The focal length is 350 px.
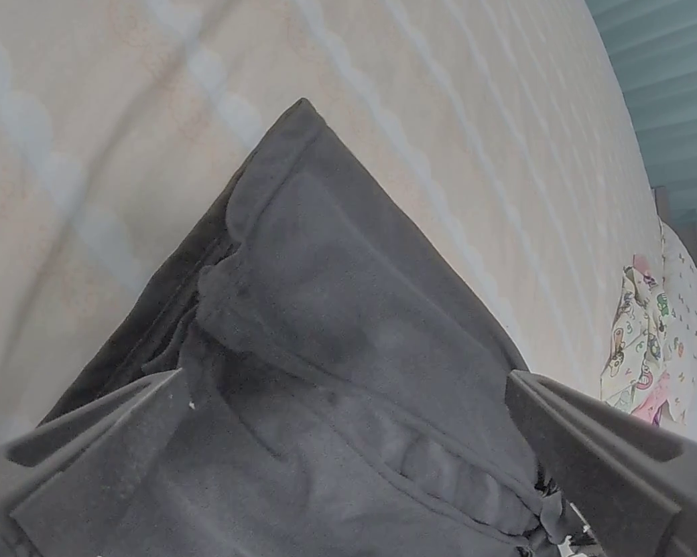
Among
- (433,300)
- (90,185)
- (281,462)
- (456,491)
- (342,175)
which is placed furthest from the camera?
(456,491)

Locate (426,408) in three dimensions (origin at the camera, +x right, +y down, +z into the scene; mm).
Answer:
(46, 79, 206)

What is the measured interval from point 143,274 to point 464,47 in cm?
30.0

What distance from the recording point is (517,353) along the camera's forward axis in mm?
280

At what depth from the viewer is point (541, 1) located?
0.413 meters

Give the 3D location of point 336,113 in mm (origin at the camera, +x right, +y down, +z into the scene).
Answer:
(-7, -88, 173)

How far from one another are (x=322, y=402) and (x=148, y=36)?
0.595ft

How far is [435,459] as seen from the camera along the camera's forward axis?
0.216 meters

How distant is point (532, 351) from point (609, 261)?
0.358 metres

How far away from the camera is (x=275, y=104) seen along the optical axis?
15.1 cm

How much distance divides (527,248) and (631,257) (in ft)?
1.994

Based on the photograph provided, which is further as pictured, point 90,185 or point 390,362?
point 390,362

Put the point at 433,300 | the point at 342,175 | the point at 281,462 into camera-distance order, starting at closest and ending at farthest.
the point at 281,462, the point at 342,175, the point at 433,300

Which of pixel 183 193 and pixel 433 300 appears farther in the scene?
pixel 433 300

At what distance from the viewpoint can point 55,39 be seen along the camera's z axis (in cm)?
8.7

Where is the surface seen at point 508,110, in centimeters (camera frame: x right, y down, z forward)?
(16.0, -16.0, 29.8)

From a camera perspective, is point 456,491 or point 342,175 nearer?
point 342,175

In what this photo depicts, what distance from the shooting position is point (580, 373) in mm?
429

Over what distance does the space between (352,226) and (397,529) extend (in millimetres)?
178

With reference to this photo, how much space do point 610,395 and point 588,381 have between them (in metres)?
0.125

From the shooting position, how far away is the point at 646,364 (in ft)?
1.721

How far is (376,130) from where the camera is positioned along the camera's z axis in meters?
0.191

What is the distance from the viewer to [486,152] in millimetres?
268
